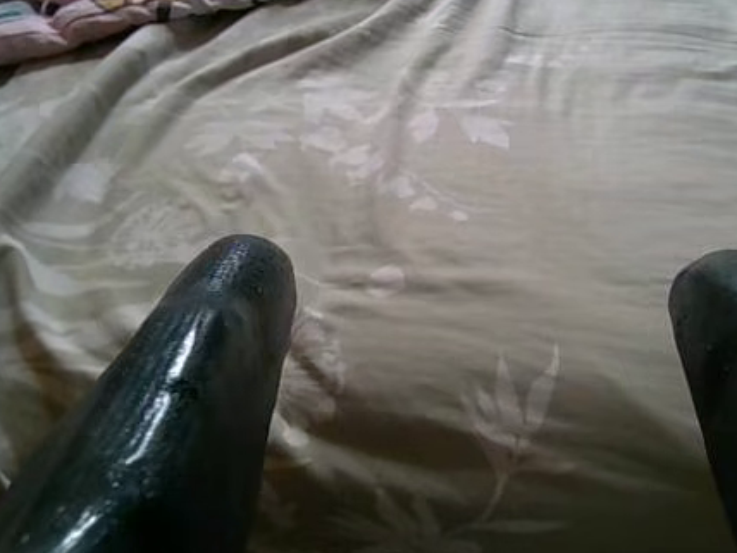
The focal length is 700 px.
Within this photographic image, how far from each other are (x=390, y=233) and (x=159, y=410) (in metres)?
0.342

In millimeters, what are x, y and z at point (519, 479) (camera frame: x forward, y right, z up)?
(325, 71, -96)

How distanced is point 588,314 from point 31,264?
31.1 cm

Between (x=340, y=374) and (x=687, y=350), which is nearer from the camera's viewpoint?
(x=687, y=350)

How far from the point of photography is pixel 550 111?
46.7 centimetres

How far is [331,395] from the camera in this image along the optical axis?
1.143 feet

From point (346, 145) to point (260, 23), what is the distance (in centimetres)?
19.1

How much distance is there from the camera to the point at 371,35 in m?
0.554

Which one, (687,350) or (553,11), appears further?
(553,11)

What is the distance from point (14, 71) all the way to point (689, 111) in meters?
0.525

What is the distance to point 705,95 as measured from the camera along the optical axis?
0.459m

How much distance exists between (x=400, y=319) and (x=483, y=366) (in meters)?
0.050

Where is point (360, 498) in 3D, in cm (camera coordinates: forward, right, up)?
(34.4, -0.3, -10.8)

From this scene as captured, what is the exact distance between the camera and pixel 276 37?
22.01 inches

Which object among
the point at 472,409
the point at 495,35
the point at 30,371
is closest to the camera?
the point at 472,409

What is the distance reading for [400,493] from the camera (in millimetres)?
339

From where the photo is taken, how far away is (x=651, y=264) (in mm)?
363

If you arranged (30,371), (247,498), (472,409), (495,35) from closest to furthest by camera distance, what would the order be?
1. (247,498)
2. (472,409)
3. (30,371)
4. (495,35)

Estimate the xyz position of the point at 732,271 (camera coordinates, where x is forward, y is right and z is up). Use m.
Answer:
(0.085, 0.047, 0.001)

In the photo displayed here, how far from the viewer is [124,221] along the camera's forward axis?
0.438m

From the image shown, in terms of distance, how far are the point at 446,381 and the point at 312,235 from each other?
0.125m

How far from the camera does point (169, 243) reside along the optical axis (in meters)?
0.418

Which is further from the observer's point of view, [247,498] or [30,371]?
[30,371]
